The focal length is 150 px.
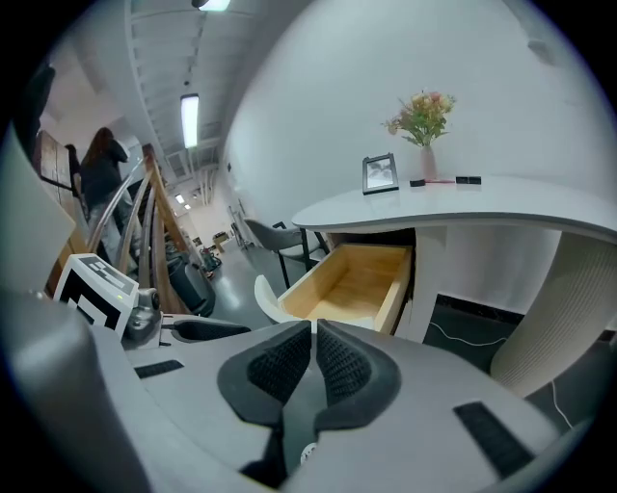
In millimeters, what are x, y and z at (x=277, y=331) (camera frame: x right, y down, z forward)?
(-21, 52, 83)

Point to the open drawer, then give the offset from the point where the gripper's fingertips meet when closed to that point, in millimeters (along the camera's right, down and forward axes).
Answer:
(352, 284), offset (140, 62, 343)

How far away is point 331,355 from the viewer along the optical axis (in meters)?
0.082

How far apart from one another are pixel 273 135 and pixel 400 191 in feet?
4.404

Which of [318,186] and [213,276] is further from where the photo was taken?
[213,276]

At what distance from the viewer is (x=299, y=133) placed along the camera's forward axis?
3.096 ft

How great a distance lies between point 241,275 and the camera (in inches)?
89.83

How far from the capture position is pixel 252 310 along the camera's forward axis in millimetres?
1415

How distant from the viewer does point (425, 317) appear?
1.420ft

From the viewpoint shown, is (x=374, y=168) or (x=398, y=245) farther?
(x=374, y=168)

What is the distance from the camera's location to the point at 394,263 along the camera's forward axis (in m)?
0.377

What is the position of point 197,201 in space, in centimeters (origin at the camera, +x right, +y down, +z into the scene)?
(-373.9, -155.0, 398.7)

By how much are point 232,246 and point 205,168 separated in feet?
7.773

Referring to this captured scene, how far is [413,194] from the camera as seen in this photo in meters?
0.303

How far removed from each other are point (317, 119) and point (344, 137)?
252 millimetres

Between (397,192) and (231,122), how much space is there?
255.7cm

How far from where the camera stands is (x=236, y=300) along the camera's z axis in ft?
5.436

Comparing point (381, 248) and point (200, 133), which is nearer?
point (381, 248)
